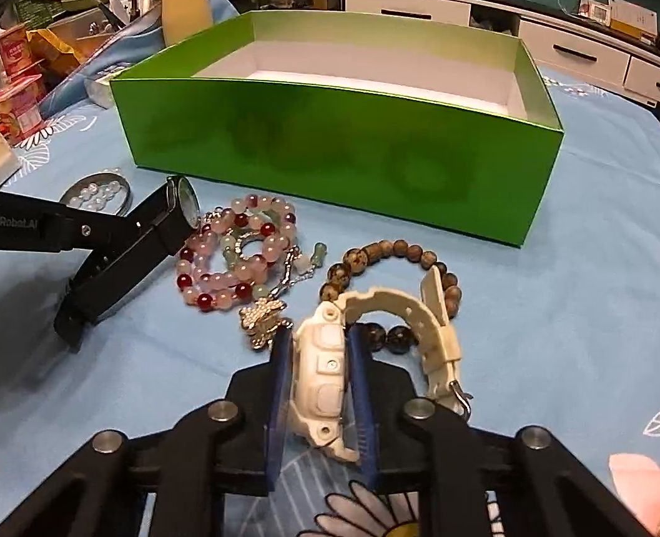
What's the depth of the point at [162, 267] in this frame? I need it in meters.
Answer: 0.192 meters
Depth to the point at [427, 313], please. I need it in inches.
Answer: 5.6 inches
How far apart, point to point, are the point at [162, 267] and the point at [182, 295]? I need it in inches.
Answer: 1.0 inches
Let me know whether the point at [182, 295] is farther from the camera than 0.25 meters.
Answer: no
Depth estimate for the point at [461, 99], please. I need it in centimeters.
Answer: 32.8 centimeters
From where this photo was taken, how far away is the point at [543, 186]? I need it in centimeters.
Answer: 16.6 centimeters
